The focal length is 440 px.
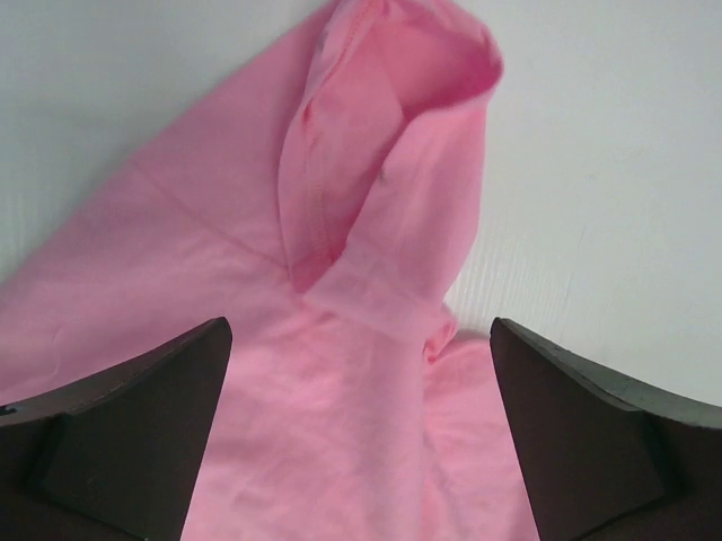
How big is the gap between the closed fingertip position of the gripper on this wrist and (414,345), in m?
0.103

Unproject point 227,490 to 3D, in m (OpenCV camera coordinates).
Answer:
(-0.071, 0.112, 0.230)

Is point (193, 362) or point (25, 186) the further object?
point (25, 186)

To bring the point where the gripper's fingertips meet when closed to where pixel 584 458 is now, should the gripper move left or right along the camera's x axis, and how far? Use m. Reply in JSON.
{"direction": "right", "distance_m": 0.046}

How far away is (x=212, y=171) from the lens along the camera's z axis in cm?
19.3

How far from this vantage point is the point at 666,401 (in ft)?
0.258

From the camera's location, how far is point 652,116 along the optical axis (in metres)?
0.261

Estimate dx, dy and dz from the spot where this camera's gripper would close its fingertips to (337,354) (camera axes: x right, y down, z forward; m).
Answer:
(-0.012, 0.023, 0.083)

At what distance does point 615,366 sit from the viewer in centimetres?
30.1

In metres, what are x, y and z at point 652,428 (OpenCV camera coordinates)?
(0.044, 0.023, 0.067)

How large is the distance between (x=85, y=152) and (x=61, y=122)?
0.013 m

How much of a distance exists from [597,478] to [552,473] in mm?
22

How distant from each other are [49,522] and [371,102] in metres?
0.191

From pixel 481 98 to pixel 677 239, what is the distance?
18.0 centimetres

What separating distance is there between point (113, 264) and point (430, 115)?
6.32 inches

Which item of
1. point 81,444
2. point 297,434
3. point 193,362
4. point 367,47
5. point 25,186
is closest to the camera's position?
point 81,444

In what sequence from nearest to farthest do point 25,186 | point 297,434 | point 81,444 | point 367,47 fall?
point 81,444, point 25,186, point 367,47, point 297,434

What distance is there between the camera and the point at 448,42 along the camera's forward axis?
20.9 cm

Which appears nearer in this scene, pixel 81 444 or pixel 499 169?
pixel 81 444

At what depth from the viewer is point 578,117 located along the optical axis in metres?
0.245

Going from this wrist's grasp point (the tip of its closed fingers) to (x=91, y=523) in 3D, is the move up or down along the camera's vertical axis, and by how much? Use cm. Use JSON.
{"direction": "down", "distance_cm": 2.6}

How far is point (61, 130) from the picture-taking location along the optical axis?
173 millimetres

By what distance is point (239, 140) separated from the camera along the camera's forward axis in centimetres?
19.4

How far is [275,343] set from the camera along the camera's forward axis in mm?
220

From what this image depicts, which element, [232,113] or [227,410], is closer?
[232,113]

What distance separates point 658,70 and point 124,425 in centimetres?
31.4

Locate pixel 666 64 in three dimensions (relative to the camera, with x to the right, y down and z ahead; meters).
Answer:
(0.177, -0.124, 0.256)
